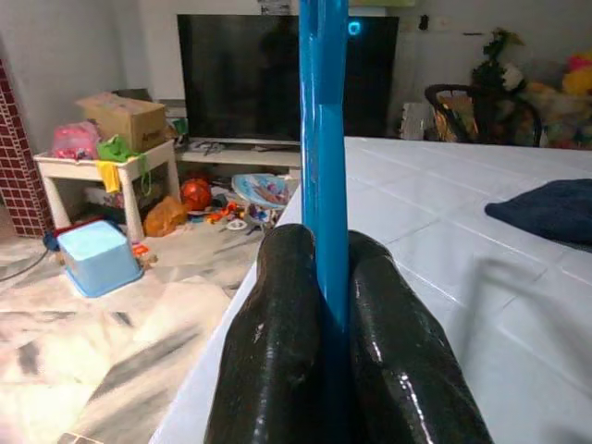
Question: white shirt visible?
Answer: No

Question: the depth at the dark navy garment, in inches?
Answer: 14.3 inches

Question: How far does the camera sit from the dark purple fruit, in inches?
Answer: No dark purple fruit in this image

